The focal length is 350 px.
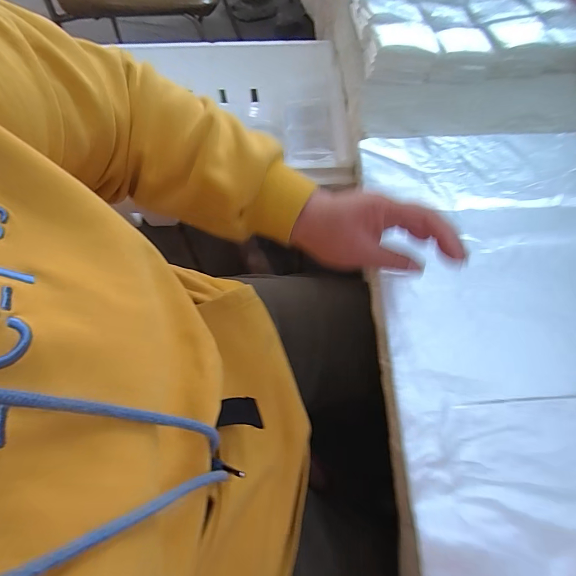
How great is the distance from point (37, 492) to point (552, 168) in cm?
56.1

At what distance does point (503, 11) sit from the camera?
1.540 ft

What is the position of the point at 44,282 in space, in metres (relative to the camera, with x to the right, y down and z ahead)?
(-0.116, -0.004, 0.177)

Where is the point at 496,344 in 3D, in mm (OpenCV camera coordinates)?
(215, 56, 356)

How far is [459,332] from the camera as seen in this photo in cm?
36.0

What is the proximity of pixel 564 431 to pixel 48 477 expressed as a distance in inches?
15.30

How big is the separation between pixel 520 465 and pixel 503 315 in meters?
0.138

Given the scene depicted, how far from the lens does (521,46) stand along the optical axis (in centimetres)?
43.6

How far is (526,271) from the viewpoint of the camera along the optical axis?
1.230 ft

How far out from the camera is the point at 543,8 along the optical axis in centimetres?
46.9

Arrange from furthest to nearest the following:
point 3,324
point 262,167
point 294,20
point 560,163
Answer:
1. point 294,20
2. point 560,163
3. point 262,167
4. point 3,324

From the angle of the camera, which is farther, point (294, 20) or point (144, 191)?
point (294, 20)

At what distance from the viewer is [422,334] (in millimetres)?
357

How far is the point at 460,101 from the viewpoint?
0.463 metres

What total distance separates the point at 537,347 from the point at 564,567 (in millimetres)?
175

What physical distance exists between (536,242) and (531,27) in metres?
0.333

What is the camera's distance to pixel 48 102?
0.222m

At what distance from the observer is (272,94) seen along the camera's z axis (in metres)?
0.691

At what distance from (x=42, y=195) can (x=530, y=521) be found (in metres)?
0.419

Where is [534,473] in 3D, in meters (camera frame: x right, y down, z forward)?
(0.215, 0.159, 0.310)

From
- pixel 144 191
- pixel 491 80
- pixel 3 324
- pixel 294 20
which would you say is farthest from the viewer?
pixel 294 20

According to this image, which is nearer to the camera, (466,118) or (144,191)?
(144,191)

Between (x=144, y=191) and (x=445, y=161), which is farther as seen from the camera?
(x=445, y=161)
